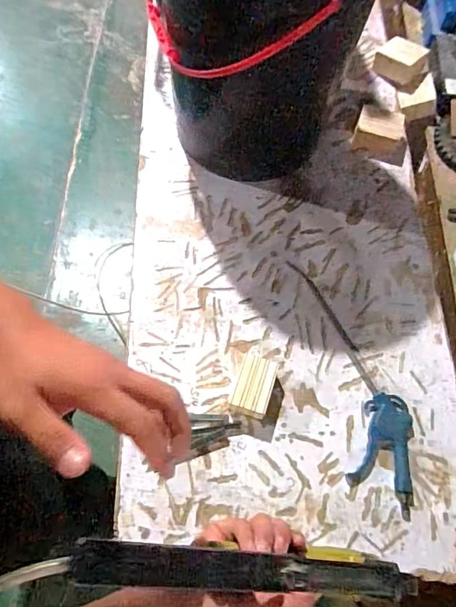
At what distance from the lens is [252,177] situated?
2.908 feet

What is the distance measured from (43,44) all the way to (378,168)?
7.120ft

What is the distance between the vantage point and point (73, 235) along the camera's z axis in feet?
5.77

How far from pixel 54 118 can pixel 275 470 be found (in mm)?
1942

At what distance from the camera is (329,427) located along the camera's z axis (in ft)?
2.24

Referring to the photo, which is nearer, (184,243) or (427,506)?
(427,506)

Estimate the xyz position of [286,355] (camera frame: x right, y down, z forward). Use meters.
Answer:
(0.091, 0.089, 0.727)

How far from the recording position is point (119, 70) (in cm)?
214.6

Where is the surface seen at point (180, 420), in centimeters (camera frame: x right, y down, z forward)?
(-3.8, 9.2, 33.8)

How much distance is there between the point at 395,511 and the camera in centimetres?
63.4

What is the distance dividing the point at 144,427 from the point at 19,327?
0.12 meters

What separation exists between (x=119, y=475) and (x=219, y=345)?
25.0 centimetres

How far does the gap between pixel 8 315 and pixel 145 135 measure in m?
0.67

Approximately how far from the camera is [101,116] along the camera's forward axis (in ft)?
6.67

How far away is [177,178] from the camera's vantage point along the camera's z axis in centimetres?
87.0

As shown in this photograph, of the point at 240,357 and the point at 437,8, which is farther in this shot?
the point at 437,8

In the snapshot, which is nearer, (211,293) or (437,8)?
(211,293)

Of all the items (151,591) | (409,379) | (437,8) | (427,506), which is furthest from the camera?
(437,8)

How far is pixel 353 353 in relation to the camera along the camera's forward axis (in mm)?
737

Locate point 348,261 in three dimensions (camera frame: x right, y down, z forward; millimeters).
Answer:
(209, -67, 816)

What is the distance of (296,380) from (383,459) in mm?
169

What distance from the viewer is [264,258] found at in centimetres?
80.4

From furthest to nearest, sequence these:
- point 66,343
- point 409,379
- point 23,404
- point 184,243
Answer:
point 184,243 → point 409,379 → point 66,343 → point 23,404
